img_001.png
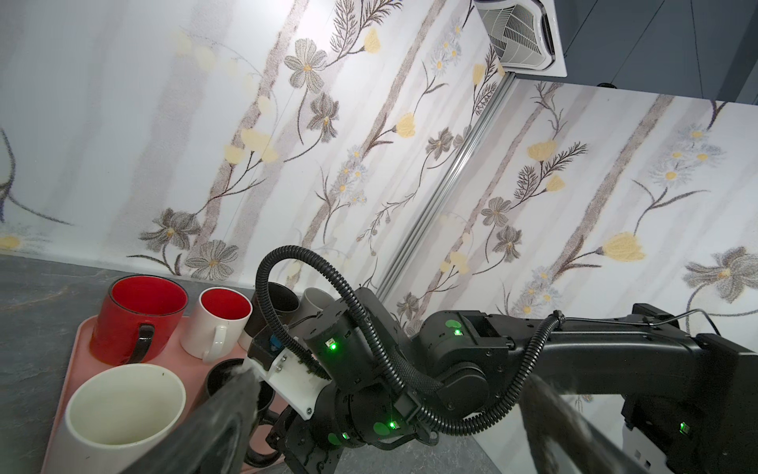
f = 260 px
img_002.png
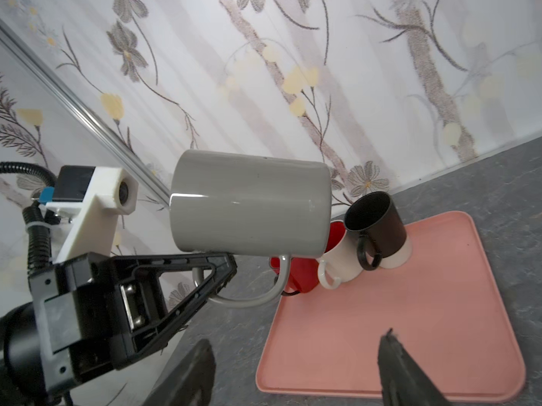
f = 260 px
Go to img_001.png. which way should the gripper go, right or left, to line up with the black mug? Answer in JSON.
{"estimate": "left"}
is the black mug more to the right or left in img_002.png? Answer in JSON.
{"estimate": "right"}
